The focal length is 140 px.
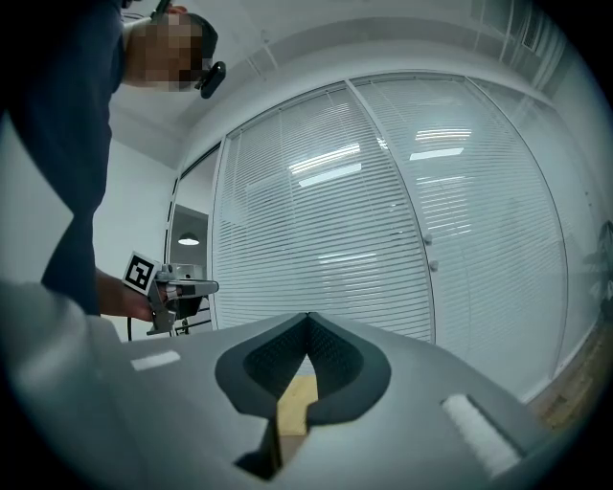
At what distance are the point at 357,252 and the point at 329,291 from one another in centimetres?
20.1

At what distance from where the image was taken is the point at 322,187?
671 millimetres

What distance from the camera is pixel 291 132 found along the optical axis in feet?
2.696

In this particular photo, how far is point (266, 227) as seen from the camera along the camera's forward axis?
2.490 ft

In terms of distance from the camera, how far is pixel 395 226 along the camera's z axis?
0.522 meters

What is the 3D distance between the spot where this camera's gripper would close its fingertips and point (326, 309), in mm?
526

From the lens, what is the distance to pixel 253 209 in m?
0.819

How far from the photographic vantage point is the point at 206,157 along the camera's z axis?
4.092 feet

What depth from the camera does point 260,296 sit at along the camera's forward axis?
2.308 feet

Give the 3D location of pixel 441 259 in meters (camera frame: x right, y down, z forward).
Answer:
(0.493, 0.062, 0.420)

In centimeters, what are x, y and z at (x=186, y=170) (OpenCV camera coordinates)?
(-147.6, -88.0, 134.1)

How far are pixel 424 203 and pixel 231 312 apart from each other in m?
1.113

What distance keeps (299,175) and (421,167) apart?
1.957ft

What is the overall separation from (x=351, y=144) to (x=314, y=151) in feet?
0.660

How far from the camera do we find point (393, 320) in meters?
0.467

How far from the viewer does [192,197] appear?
1.771m

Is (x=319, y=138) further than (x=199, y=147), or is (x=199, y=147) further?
(x=199, y=147)

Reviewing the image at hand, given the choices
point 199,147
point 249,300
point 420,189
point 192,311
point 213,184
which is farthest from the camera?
point 199,147

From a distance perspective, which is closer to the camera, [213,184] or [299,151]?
[299,151]

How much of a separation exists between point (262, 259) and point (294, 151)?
25.84 inches

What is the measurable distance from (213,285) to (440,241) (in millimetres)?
728

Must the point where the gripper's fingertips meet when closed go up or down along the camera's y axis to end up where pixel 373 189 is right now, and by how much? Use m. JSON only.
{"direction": "up", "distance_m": 0.288}

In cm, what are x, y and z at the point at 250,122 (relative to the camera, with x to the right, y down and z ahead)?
(-49.8, -105.0, 99.7)

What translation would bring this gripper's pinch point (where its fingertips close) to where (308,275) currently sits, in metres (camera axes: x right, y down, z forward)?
(0.013, 0.089, 0.520)

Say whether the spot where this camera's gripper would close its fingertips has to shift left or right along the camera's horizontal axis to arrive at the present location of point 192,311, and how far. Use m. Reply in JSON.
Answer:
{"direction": "left", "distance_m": 0.266}

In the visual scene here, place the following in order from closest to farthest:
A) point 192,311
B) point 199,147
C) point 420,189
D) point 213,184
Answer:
point 192,311
point 420,189
point 213,184
point 199,147
